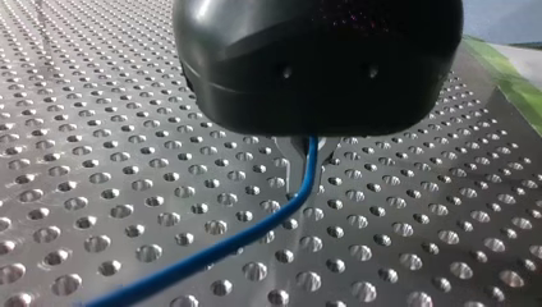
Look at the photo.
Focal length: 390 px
The depth of the point at 511,74 is 41.7 centimetres.
The depth of the point at 49,41 is 34.5 centimetres.
The depth of the point at 400,193 is 19.8 centimetres.
The depth of the point at 299,255 is 15.3 centimetres.
The depth of the point at 445,283 is 15.0 centimetres.
The depth of the point at 412,187 is 20.4 centimetres.
The distance between the lens and the point at 139,270 is 13.8 centimetres.
Taking depth into account, the point at 445,283 and the point at 511,74 are 35.6 centimetres apart.
